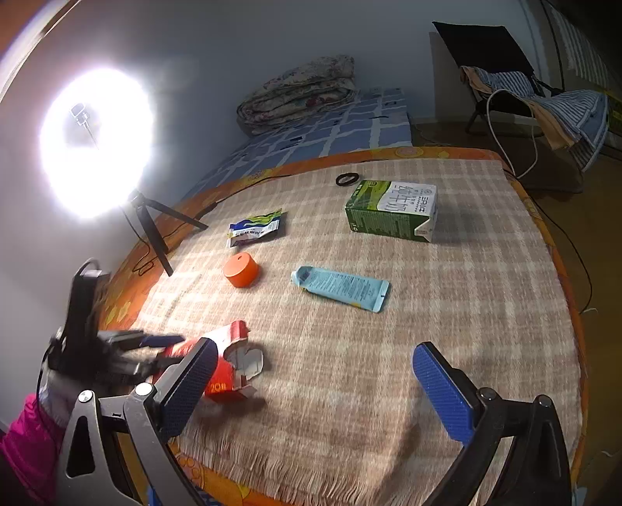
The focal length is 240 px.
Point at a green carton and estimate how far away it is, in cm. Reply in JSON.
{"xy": [383, 208], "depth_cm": 26.2}
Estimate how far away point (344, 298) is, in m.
0.239
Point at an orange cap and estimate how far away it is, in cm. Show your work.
Pixel: (240, 269)
Endpoints: (228, 280), (253, 260)
Size in pixels = sqrt((253 - 228)^2 + (280 - 260)^2) = 32 px
Real size: about 4.3 cm
Depth = focal length * real size / size in pixels = 240 * 4.3 / 32 = 32.2 cm
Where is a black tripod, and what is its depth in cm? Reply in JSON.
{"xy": [137, 199], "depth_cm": 37.7}
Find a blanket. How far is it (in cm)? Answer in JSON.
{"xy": [311, 88], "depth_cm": 103.8}
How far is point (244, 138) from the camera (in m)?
1.335
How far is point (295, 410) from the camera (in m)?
0.185
